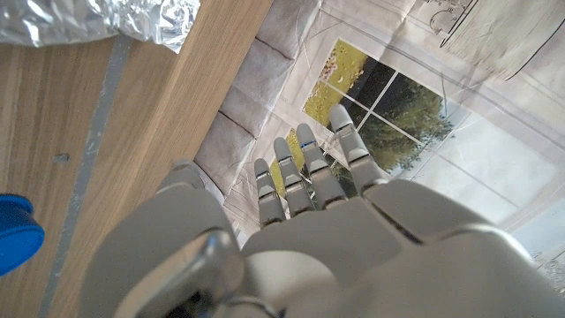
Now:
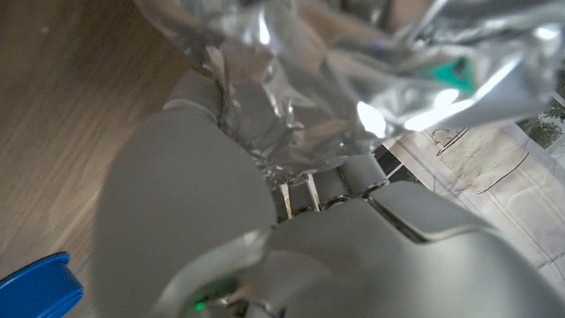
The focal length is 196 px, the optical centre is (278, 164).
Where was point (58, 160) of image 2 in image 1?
out of view
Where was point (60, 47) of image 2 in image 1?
out of view
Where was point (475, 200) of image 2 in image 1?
[504, 90]
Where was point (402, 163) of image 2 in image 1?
[397, 71]
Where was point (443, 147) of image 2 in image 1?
[448, 33]
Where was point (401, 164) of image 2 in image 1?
[396, 73]
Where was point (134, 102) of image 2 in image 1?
out of view
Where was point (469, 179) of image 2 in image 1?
[490, 64]
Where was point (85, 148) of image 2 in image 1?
out of view
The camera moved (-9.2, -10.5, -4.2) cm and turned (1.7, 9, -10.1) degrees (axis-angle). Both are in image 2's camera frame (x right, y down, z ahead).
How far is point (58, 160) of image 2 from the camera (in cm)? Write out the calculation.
Same point in image 1: out of view, so can't triangulate
Estimated depth ≈ 12.3 cm
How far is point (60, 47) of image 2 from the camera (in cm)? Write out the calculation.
Same point in image 1: out of view, so can't triangulate
Estimated depth ≈ 8.2 cm
